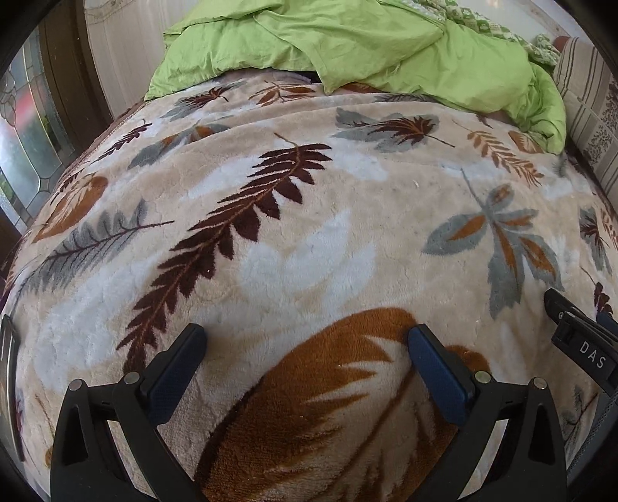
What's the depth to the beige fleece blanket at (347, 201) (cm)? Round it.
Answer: 16
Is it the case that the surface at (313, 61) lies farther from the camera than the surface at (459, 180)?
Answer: yep
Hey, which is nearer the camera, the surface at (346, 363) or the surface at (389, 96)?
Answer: surface at (346, 363)
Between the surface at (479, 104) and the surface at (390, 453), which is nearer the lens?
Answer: surface at (390, 453)
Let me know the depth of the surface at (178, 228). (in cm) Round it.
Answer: 15
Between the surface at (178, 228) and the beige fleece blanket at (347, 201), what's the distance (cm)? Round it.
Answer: 12
